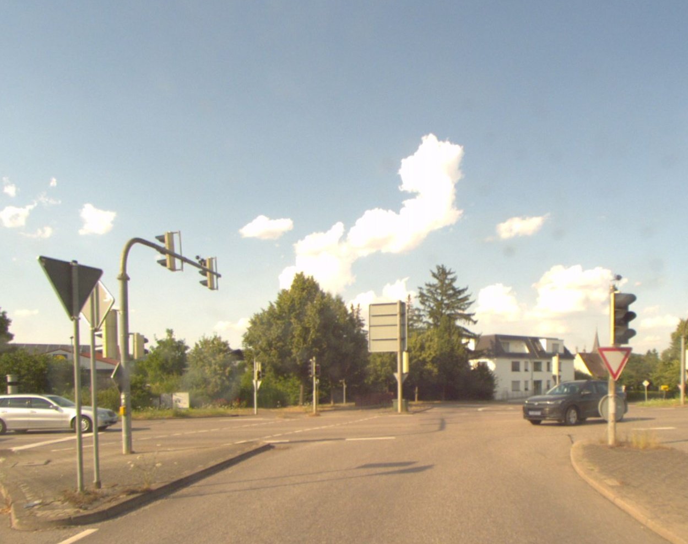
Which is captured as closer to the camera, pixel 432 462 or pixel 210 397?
pixel 432 462

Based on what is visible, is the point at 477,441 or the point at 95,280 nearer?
the point at 95,280

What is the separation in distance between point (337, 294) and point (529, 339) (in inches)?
1814

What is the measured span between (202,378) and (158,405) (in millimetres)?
4588

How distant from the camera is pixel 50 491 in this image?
7.78 metres

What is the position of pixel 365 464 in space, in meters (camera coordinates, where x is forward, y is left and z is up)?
(9.88, -0.45, -3.96)

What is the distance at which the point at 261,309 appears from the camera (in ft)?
117

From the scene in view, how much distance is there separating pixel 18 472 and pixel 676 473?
12513 millimetres

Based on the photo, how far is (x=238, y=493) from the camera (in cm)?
761

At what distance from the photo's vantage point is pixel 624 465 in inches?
317

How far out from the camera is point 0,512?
6.37 metres

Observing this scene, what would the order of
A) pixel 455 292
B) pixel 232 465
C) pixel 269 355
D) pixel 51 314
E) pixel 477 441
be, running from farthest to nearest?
pixel 455 292
pixel 269 355
pixel 477 441
pixel 232 465
pixel 51 314

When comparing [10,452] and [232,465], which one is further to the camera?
[10,452]

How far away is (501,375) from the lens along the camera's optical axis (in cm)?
6983

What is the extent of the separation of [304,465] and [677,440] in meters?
10.1

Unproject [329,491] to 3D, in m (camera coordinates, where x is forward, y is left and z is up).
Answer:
(7.38, 0.24, -3.38)

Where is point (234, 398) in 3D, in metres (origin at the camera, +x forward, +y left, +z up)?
(39.04, 8.36, -9.77)

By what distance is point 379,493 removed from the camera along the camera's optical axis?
7.05 metres

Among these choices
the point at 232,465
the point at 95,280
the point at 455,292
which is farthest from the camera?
the point at 455,292

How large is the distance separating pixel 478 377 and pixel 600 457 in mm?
56531

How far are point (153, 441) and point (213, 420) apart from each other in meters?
10.5

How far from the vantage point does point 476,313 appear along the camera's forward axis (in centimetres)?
6450

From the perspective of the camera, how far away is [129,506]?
6.36 metres
